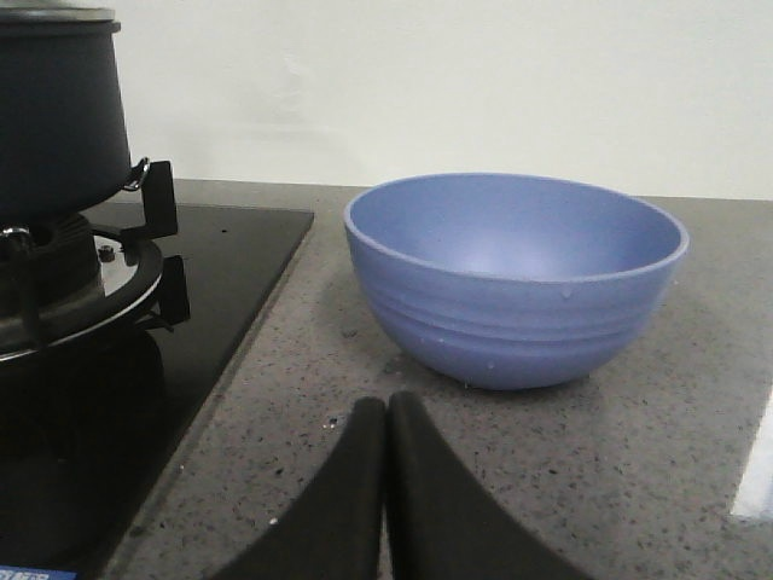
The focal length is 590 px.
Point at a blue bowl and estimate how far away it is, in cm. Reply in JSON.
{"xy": [511, 280], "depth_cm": 20.3}
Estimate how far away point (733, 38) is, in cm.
53.0
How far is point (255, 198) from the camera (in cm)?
53.6
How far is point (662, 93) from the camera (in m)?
0.551
